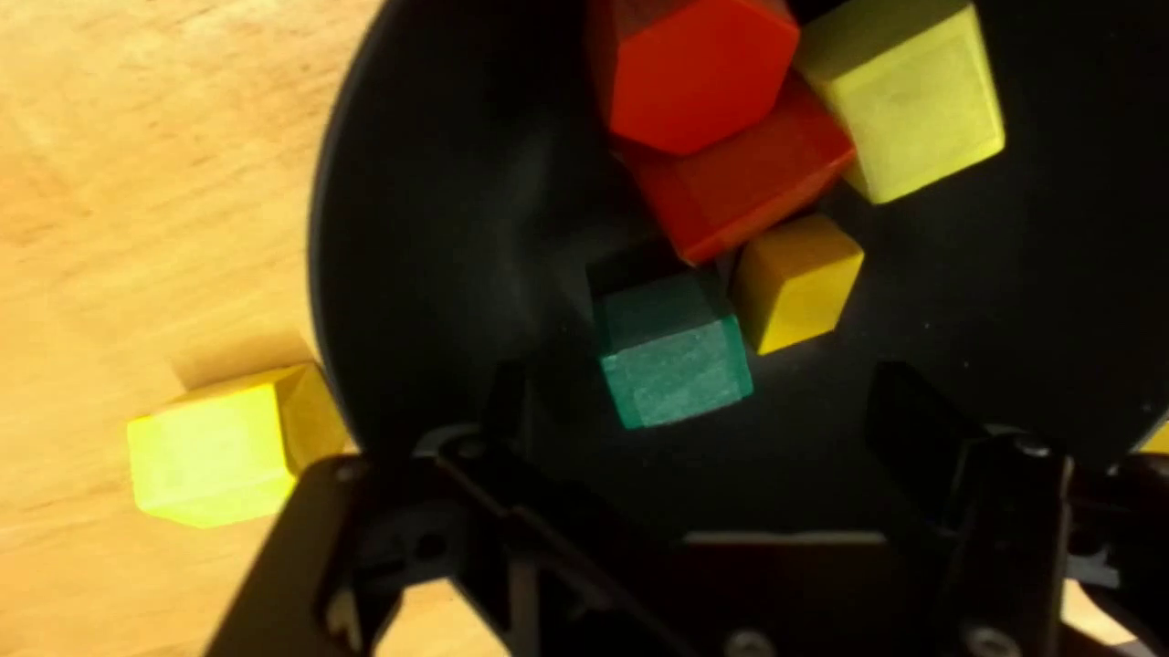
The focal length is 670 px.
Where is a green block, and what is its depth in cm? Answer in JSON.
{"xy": [668, 325], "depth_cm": 15.5}
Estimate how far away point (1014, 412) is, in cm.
15.4
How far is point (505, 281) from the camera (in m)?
0.173
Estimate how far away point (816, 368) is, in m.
0.183
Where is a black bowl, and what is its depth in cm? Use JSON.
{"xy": [477, 199], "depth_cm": 15.6}
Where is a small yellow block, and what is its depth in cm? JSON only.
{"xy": [890, 56], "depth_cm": 12.3}
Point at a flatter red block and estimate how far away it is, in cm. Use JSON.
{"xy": [720, 192], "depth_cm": 13.8}
